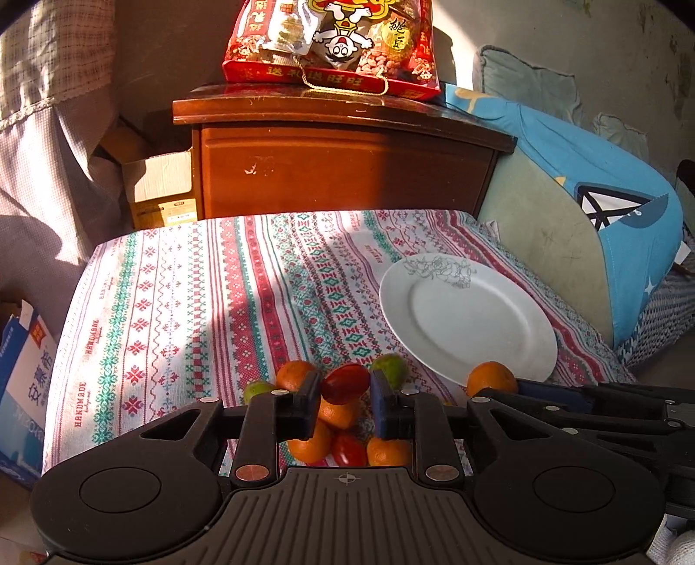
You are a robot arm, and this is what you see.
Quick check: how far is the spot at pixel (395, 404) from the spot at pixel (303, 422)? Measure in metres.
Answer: 0.031 metres
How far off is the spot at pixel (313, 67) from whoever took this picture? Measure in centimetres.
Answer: 45.3 centimetres
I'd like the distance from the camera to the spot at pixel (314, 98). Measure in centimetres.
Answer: 31.6 centimetres
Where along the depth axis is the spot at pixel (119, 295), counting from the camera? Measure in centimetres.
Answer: 26.9 centimetres
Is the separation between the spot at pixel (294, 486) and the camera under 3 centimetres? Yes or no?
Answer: No
